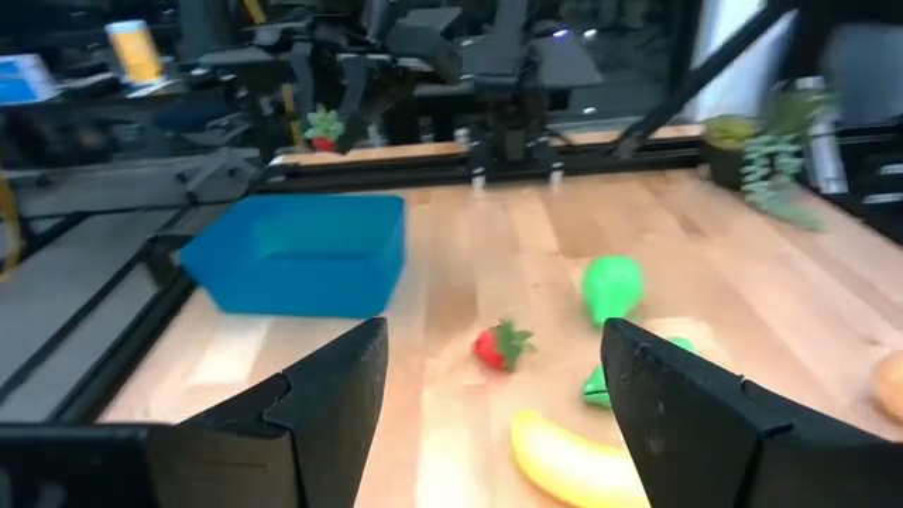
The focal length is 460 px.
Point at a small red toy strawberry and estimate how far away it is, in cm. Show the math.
Location: (500, 345)
Opposite edges: (485, 363), (518, 330)
Apparent span = √((518 − 485)² + (363 − 330)²) = 47 px
Real span ≈ 3.5 cm
Distance from the camera = focal length × real span / apparent span = 460 × 3.5 / 47 = 34.3 cm
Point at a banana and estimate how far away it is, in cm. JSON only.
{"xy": [582, 470], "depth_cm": 24.9}
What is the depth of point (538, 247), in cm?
49.1
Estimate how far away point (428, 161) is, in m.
0.68
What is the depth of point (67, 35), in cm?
290.2
